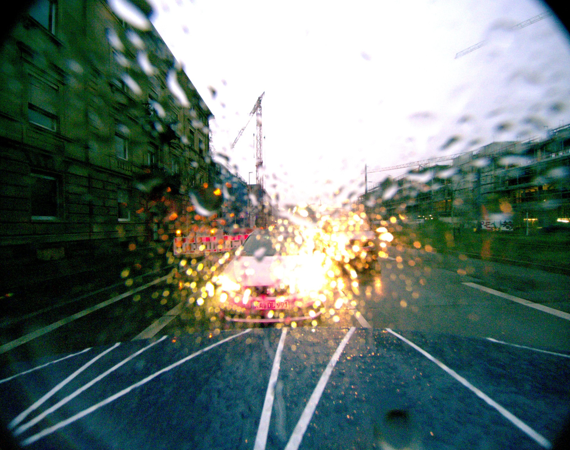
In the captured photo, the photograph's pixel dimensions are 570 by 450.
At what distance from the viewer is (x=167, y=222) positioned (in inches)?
615

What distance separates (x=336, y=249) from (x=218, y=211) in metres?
22.7

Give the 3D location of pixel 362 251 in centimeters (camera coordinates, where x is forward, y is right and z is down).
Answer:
(743, 284, 91)

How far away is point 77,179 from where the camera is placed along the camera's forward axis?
9.05 m

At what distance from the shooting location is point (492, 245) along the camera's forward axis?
13.2 m

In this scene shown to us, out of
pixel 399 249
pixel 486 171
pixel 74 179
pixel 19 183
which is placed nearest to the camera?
pixel 19 183

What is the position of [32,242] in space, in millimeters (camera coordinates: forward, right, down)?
(7422, -9388, 560)

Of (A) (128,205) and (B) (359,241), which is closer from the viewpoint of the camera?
(B) (359,241)

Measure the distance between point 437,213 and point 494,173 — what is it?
17722 millimetres

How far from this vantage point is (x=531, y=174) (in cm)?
3649

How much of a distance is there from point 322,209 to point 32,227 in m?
63.9

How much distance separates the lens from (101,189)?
10.1 meters

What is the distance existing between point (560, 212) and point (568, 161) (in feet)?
31.3

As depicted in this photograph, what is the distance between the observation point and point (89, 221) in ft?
31.2

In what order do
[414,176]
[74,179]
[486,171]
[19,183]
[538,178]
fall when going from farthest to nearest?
[414,176], [486,171], [538,178], [74,179], [19,183]

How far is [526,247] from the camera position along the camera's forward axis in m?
12.4

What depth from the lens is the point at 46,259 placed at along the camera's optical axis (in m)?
7.80

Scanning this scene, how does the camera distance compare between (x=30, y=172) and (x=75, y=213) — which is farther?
(x=75, y=213)

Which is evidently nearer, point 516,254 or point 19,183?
point 19,183

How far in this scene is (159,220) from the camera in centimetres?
1559

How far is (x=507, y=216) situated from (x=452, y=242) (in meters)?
51.0

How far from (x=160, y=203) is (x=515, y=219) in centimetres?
6798

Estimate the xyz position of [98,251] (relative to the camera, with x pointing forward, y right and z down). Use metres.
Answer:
(9.89, -9.26, 1.19)
